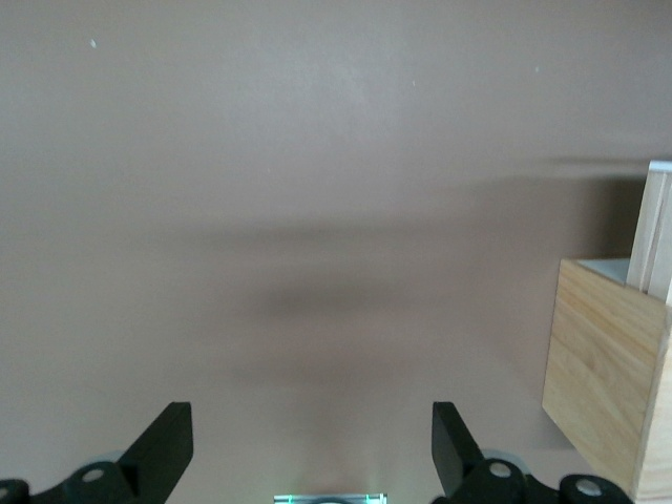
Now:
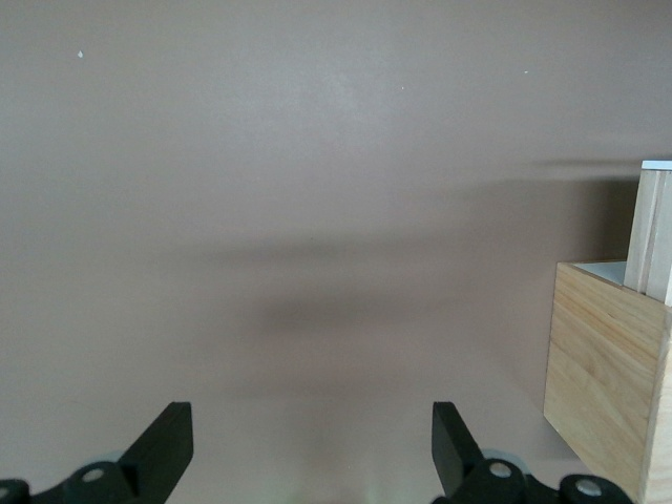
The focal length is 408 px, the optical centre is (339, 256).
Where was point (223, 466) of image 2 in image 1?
[229, 450]
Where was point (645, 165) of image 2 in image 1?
[652, 166]
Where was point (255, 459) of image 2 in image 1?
[260, 444]
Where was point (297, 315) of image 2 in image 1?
[304, 305]
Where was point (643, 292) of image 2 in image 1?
[644, 291]
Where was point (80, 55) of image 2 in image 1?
[93, 44]
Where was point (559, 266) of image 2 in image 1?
[562, 262]
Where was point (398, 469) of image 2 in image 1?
[399, 456]
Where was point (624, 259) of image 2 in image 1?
[627, 258]
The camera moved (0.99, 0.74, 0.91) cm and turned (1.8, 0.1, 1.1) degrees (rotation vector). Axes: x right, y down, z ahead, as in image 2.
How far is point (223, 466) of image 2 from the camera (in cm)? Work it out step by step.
Same point in image 1: (229, 450)
Lens distortion: small
Corrected for the turn = (229, 450) rotated by (-1.8, -0.1, -1.1) degrees = (230, 468)
Shift in x = 230 − 223 = 7 px, too small to triangulate
Depth by eye ≈ 65.7 cm
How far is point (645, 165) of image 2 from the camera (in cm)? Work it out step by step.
Same point in image 1: (652, 166)
Lens distortion: small
Corrected for the turn = (652, 166) rotated by (-1.8, -0.1, -1.1) degrees = (647, 174)
Shift in y = 174 − 165 = 9 px, too small to triangulate
Depth by eye ≈ 44.4 cm
